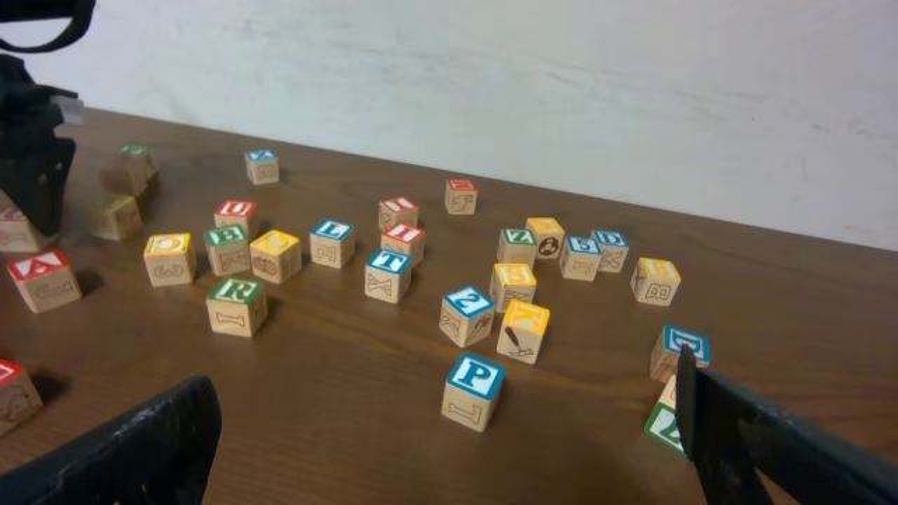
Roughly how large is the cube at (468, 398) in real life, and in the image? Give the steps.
Actual span: about 4.1 cm
Edges: (459, 422), (484, 359)
Span in pixels = sqrt((484 - 459)^2 + (422 - 359)^2) = 68 px
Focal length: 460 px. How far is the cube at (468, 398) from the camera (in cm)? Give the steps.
Distance = focal length * actual span / span in pixels = 460 * 4.1 / 68 = 27.7 cm
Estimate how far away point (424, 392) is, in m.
0.30
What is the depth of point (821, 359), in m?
0.38
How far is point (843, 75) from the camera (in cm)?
48.6
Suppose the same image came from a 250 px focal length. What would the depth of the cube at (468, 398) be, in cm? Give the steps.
Distance = focal length * actual span / span in pixels = 250 * 4.1 / 68 = 15.1 cm
